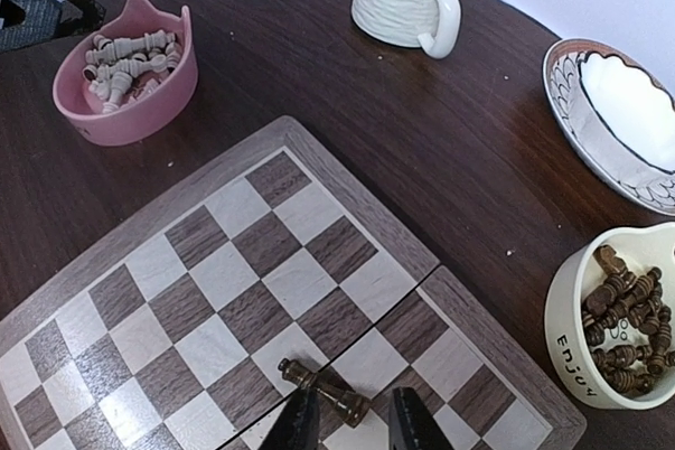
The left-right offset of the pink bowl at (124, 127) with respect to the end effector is 6.6 inches to the left.
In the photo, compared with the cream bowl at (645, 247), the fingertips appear lower.
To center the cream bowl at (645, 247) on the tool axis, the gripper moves 8.6 inches to the right and 1.3 inches down.
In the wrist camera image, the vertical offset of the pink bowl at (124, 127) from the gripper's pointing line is 1.6 inches up.
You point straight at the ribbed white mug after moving 1.8 inches to the right and 4.9 inches up.
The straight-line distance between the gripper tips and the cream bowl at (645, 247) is 10.0 inches.
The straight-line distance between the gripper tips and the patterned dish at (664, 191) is 13.6 inches.
